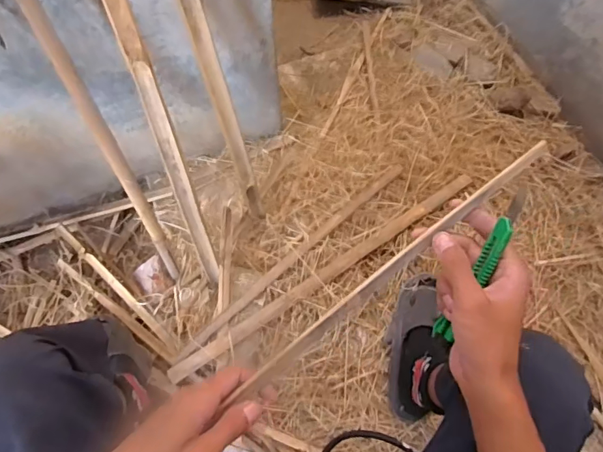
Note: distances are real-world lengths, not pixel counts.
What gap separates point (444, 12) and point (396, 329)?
0.949m

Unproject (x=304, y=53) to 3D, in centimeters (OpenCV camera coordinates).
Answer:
(0.7, -48.6, 129.3)

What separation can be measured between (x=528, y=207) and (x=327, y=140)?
0.499m

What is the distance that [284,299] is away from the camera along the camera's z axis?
0.956m

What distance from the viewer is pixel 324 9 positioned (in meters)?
1.358

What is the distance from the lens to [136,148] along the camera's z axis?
108.5 cm

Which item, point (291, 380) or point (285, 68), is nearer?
point (291, 380)

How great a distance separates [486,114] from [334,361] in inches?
29.46

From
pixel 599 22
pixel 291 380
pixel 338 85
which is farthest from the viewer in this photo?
pixel 338 85

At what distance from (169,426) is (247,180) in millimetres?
663

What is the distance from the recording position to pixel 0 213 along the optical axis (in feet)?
3.510

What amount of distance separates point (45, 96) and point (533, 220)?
1034mm

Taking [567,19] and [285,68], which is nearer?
[567,19]

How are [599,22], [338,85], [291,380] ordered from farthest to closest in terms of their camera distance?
1. [338,85]
2. [599,22]
3. [291,380]

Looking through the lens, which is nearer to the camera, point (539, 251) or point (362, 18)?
point (539, 251)

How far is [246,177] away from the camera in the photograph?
970mm

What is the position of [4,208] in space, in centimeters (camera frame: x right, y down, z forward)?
(-68.6, -4.0, 106.3)

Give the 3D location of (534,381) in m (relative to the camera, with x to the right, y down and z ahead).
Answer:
(0.220, 0.147, 0.436)

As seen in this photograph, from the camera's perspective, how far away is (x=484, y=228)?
1.378 feet

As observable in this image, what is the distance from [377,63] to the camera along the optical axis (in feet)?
4.156

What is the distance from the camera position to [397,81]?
4.053ft

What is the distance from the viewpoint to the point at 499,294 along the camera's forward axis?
1.294 ft

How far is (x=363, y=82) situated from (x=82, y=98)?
75.9cm
